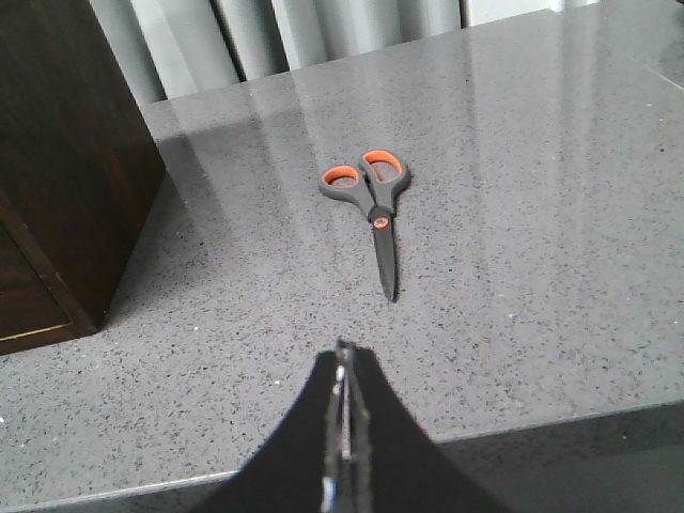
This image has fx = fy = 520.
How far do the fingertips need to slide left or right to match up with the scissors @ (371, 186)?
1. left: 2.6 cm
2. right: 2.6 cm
2
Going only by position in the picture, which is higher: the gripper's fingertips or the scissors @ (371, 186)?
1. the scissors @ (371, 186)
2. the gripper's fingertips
1
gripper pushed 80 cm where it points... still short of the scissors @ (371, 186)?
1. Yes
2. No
2
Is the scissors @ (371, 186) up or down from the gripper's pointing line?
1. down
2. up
1
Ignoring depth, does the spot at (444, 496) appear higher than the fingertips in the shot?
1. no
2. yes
1
